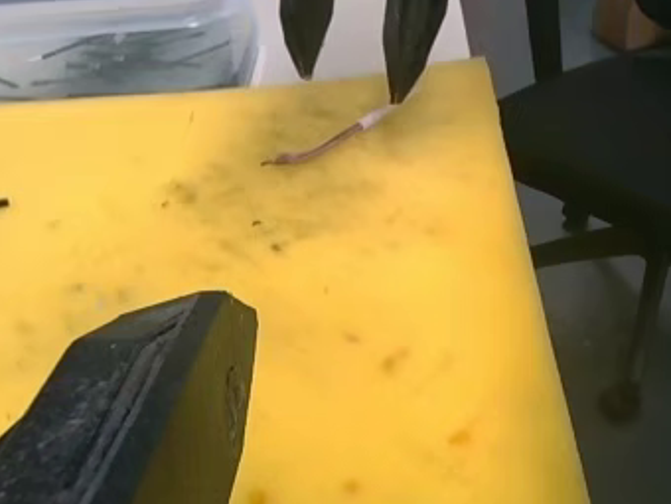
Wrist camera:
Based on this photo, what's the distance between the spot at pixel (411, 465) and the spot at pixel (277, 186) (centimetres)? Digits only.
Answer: 14.8
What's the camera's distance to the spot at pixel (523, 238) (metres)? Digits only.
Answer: 0.267
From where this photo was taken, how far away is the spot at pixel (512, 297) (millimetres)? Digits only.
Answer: 243
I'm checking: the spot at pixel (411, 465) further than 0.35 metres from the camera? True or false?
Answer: false
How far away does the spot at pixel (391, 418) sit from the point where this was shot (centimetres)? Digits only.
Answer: 21.1
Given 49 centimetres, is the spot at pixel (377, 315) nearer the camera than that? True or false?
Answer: true
